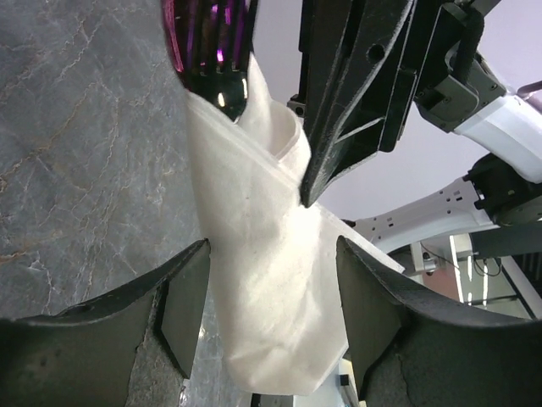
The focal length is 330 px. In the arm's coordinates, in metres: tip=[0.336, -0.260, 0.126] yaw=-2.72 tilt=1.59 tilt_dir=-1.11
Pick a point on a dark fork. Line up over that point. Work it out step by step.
Dark fork: pixel (209, 33)
Where the gripper would land: (244, 252)
Offset right in the image ≈ -0.083 m
Offset up in the image ≈ 0.022 m
Image right, in the arm's axes = (cos(yaw), sin(yaw)) = (cos(-2.72), sin(-2.72)) = (-0.912, -0.409)
Image up, in the arm's axes = (-sin(yaw), cos(yaw)) = (0.409, -0.912)
Move = offset right × image right + offset up × image up = -0.083 × (-0.912, -0.409) + 0.022 × (0.409, -0.912) = (0.085, 0.014) m
Goal = tip + move = (0.336, -0.260) + (0.085, 0.014) = (0.421, -0.246) m
Length of the move = √(0.085² + 0.014²) = 0.086 m
Lined up already (within 0.02 m)? 0.086 ≥ 0.02, so no
